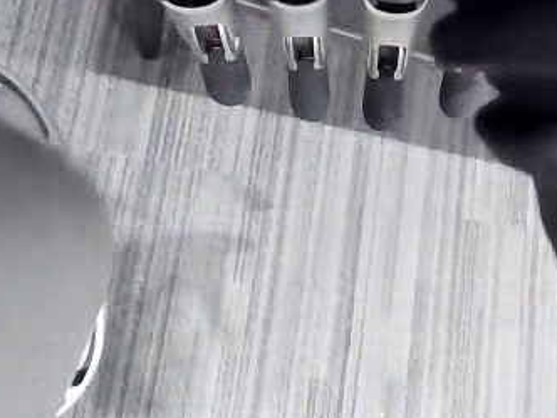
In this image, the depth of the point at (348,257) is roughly 619 millimeters.
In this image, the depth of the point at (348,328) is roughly 617 millimeters.
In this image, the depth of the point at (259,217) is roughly 601 millimeters.
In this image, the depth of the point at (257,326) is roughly 600 millimeters.
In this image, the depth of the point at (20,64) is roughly 562 millimeters.
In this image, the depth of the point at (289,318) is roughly 606 millimeters.
